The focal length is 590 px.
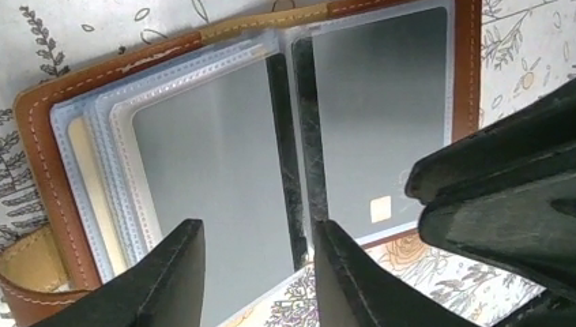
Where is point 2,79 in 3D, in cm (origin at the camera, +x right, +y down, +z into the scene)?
(-7.2, -2.1, 14.5)

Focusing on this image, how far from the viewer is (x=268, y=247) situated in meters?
0.21

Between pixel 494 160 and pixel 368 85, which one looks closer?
pixel 494 160

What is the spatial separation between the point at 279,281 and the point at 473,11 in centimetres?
11.8

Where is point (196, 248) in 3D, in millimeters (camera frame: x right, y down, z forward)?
(-20, 18, 127)

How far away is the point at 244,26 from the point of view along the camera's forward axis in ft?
0.59

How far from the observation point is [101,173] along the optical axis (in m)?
0.16

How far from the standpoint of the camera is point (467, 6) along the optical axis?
0.20m

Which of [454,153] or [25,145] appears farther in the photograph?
[454,153]

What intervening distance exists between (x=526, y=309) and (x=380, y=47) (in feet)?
0.94

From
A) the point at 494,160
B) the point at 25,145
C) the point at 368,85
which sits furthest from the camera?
the point at 368,85

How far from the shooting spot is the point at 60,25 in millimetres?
149

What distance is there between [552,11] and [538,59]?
0.080ft

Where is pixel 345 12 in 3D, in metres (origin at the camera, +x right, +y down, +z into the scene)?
(0.018, -0.048, 0.185)

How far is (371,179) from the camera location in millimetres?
217

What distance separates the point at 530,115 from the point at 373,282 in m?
0.10

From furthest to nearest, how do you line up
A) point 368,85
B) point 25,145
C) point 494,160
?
1. point 368,85
2. point 494,160
3. point 25,145

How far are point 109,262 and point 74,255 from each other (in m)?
0.01

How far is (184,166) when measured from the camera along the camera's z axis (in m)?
0.17

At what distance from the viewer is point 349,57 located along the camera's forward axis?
19.1 cm

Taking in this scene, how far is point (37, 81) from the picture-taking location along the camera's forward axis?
0.15 metres

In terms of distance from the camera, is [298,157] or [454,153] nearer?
[454,153]

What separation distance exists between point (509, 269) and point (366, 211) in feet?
0.23
